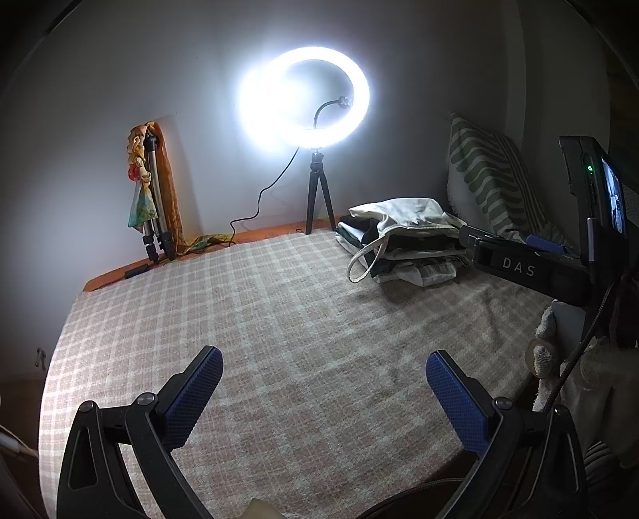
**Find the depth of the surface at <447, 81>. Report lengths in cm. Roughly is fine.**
62

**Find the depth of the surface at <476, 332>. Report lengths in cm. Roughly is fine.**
35

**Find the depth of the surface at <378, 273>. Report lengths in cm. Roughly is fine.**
43

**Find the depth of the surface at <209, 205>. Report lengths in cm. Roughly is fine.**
56

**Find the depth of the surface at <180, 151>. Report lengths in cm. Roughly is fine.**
45

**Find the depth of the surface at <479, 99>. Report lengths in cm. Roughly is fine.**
71

